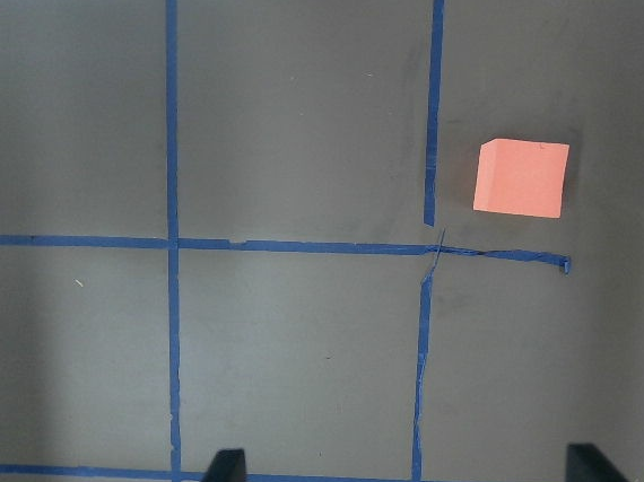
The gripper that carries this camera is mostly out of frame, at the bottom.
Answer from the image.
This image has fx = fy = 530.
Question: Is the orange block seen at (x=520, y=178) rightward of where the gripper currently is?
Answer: Yes

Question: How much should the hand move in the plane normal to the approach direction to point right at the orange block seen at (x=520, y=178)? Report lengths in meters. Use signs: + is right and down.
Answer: [0.112, -0.104]

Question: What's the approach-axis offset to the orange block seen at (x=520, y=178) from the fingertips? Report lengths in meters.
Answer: 0.276

